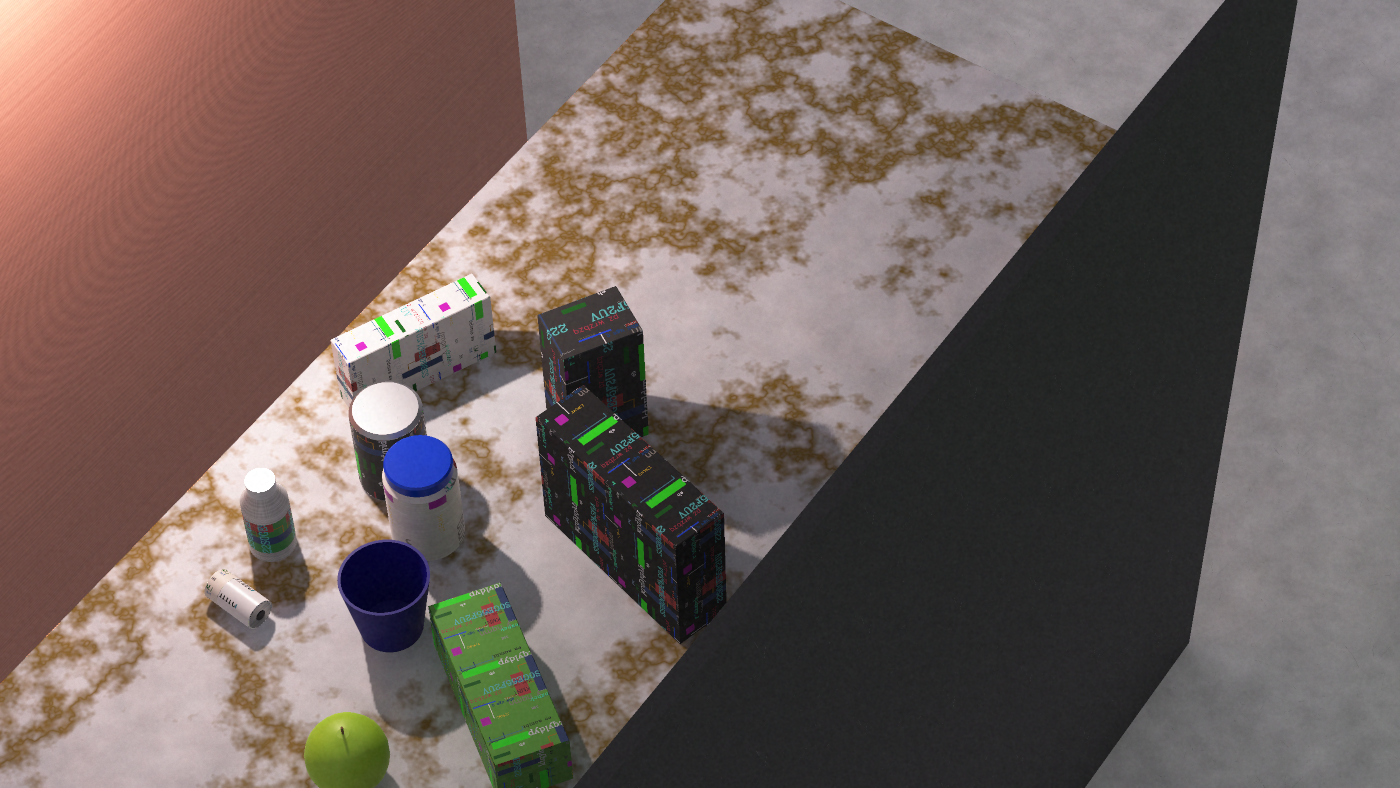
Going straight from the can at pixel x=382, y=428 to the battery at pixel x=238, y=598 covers 0.7 feet.
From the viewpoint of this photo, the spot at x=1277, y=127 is 15.7 feet away.
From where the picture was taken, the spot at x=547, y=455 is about 10.5 feet away.
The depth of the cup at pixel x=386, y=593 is 10.6 feet.
